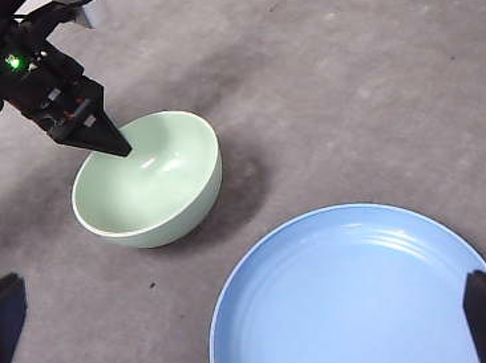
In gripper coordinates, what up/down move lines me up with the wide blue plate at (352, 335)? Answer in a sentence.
The TCP, moving up or down in the gripper's own frame to center on the wide blue plate at (352, 335), needs to go 7.9 in down.

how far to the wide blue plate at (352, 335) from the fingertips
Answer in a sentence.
The wide blue plate at (352, 335) is located 12.5 in from the end effector's fingertips.

